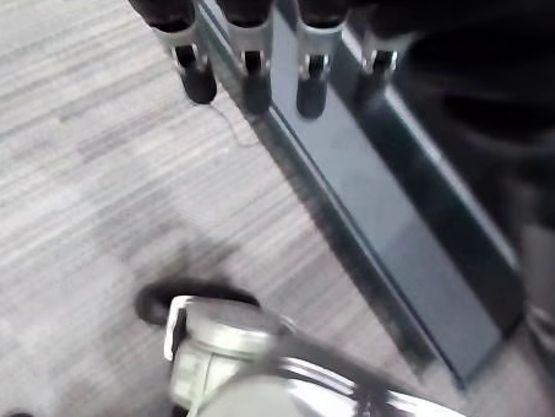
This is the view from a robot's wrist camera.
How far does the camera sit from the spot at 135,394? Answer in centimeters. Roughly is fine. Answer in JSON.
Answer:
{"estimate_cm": 56}
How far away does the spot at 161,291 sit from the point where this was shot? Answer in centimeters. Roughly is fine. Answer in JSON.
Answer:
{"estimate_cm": 59}
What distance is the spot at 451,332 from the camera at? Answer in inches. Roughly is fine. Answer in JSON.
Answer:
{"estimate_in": 21}
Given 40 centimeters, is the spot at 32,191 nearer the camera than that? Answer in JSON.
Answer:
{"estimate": false}
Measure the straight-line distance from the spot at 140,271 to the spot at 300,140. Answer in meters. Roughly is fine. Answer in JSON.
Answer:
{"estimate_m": 0.31}
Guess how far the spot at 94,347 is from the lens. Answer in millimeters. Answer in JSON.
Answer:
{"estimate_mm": 558}
